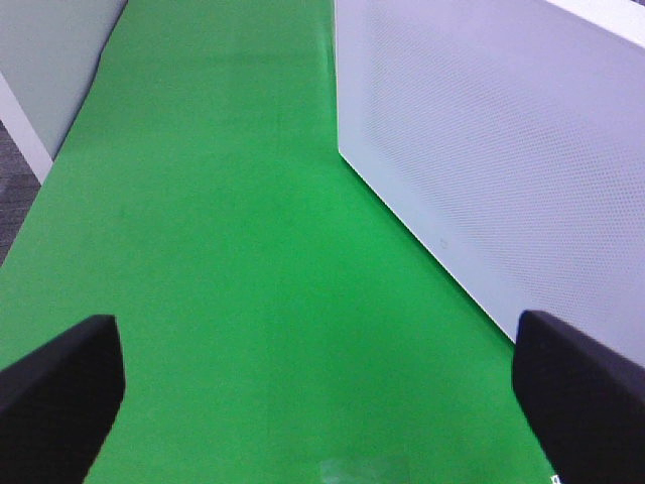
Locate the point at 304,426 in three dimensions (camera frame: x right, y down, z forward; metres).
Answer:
(-0.011, 0.149, 0.362)

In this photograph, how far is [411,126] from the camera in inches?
15.90

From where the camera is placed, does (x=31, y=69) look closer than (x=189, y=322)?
No

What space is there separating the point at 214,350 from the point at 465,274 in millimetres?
217

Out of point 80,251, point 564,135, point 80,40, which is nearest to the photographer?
point 564,135

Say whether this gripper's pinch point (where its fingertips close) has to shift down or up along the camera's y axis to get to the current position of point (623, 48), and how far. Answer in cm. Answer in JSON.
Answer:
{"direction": "up", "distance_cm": 10.8}

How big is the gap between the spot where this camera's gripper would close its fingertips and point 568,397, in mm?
54

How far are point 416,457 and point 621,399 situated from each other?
29.2 centimetres

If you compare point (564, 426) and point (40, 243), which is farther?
point (40, 243)

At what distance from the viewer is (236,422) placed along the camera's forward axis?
0.366m

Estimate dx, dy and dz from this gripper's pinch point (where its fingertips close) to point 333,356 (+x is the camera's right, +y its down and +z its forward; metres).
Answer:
(0.010, 0.078, 0.279)

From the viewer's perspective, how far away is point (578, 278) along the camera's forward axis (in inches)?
11.89

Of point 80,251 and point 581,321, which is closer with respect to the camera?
point 581,321

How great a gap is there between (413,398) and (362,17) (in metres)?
0.305

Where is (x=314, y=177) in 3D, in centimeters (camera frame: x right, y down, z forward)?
(-0.6, -4.6, 54.9)

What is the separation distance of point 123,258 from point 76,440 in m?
0.407

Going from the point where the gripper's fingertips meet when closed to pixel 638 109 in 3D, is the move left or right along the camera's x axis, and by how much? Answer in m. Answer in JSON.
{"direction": "right", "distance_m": 0.145}

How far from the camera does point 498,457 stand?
341 mm

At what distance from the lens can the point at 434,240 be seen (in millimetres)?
441

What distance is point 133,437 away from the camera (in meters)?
0.363

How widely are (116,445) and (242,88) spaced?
0.472 meters

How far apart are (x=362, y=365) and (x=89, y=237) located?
30.3 cm

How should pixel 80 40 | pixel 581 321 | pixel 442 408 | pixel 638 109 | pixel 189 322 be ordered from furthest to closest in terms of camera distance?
pixel 80 40 → pixel 189 322 → pixel 442 408 → pixel 581 321 → pixel 638 109

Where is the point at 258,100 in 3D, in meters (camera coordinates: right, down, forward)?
(-0.083, -0.159, 0.661)

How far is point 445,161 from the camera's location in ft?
1.244

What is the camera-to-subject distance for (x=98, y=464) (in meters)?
0.351

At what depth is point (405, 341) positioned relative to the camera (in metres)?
0.406
